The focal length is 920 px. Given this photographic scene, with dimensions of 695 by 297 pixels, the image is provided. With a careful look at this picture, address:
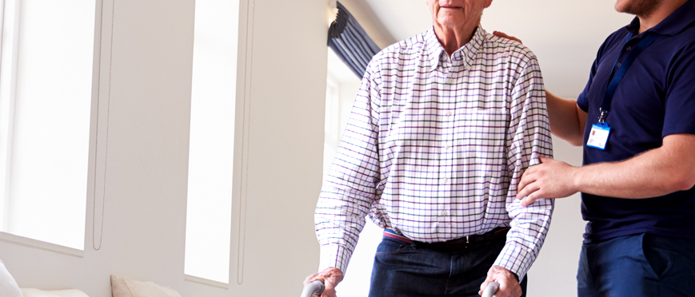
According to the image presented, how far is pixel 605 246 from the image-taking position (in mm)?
2215

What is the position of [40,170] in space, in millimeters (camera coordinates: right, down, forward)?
(-1372, 99, 4014)

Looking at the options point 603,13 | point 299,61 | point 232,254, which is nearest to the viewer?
point 232,254

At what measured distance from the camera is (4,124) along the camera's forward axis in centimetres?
403

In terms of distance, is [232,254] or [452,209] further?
[232,254]

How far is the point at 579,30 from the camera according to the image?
8.52 m

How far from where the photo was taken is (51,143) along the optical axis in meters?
4.05

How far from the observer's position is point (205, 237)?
218 inches

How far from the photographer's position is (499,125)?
2.18 meters

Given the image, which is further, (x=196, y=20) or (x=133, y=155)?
(x=196, y=20)

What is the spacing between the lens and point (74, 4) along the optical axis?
4.10 meters

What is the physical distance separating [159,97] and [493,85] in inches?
109

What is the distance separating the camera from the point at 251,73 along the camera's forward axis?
584 centimetres

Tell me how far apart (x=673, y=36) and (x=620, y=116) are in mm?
222

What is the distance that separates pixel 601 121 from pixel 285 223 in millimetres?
4400

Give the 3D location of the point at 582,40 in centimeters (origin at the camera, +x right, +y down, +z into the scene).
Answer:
(220, -102, 879)

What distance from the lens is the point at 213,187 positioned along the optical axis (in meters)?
5.57

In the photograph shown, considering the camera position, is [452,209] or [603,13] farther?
[603,13]

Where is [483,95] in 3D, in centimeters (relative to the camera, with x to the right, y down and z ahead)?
(32, -13, 221)

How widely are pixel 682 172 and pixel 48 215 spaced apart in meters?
2.88

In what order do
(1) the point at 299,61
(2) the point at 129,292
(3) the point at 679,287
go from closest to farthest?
(3) the point at 679,287 → (2) the point at 129,292 → (1) the point at 299,61

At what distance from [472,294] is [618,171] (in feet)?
1.42

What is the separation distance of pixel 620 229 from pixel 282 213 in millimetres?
4438
